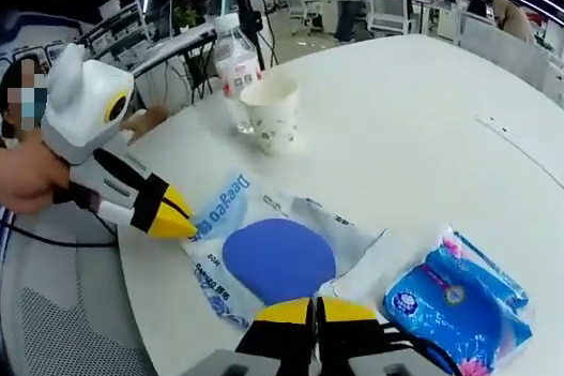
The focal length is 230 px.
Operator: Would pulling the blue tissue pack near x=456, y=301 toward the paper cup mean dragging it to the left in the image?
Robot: yes
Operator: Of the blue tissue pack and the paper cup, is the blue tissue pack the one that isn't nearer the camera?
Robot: no
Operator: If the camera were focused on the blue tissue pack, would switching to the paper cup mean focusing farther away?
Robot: yes
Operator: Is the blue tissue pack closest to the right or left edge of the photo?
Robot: right
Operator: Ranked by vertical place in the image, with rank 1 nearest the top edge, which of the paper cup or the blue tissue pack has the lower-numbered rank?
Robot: the paper cup
